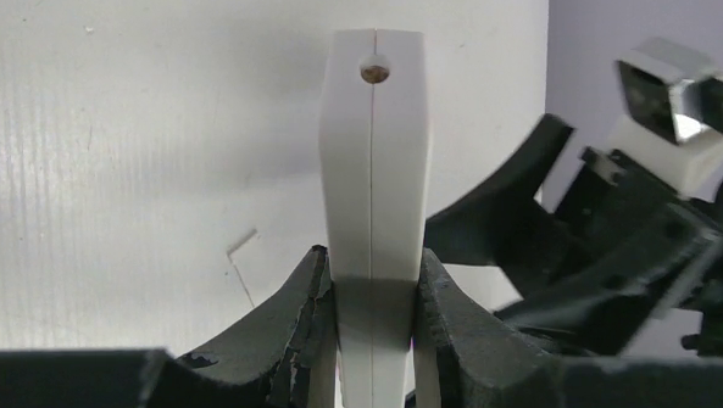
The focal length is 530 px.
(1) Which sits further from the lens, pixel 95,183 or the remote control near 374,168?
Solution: pixel 95,183
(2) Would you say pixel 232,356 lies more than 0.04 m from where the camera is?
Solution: yep
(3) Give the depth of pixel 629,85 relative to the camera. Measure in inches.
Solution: 10.0 in
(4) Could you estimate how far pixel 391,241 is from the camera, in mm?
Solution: 105 mm
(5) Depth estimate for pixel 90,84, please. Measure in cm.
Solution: 25.1 cm
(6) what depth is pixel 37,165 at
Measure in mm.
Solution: 236 mm
